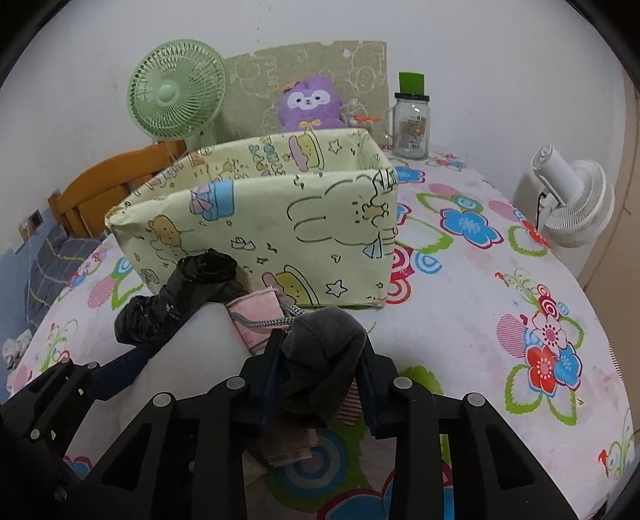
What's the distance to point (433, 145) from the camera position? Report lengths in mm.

528 millimeters

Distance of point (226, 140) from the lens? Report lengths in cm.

56.4 centimeters

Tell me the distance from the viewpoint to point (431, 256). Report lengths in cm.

20.9 centimeters

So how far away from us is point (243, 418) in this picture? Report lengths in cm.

6.4 centimeters

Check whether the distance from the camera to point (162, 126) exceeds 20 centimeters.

Yes

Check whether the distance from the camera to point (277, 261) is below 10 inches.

Yes

